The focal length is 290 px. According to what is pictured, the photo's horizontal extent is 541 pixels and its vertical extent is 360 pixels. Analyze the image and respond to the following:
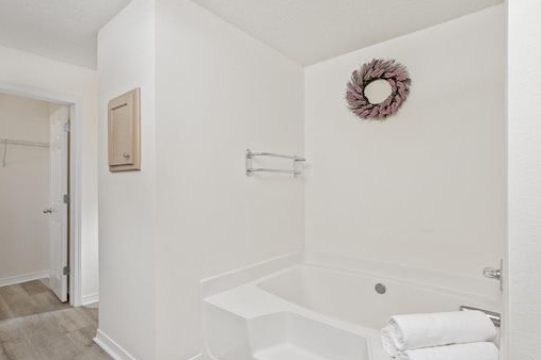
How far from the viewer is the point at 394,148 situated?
222 centimetres

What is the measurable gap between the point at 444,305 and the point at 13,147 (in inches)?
180

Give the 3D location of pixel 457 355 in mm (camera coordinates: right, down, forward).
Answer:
(733, 688, 1139)

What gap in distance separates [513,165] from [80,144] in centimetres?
313

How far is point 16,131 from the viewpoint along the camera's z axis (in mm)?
3430

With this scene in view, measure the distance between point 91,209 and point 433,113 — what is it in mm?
3059

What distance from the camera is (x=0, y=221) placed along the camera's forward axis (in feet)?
10.9

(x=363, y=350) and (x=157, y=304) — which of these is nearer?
(x=363, y=350)

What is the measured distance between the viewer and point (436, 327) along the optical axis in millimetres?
1215

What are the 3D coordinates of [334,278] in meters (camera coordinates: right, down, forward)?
(0.53, 0.81, 2.39)

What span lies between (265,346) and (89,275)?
210 cm

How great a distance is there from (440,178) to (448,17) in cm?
107

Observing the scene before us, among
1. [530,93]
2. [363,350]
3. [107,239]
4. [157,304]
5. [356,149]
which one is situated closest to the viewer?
[530,93]

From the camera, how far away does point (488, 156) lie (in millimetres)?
1833

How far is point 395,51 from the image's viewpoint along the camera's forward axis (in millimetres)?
2204

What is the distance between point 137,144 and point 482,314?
194cm

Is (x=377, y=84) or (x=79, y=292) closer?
(x=377, y=84)

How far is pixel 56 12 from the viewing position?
6.15 feet

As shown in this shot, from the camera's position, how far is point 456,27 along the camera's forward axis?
1.96 meters

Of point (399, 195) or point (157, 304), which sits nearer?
point (157, 304)

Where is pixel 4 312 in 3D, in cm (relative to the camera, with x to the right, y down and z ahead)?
(-235, 117, 258)

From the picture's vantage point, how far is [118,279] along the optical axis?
188 centimetres

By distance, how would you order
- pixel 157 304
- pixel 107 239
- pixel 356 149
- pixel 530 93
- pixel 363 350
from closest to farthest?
1. pixel 530 93
2. pixel 363 350
3. pixel 157 304
4. pixel 107 239
5. pixel 356 149
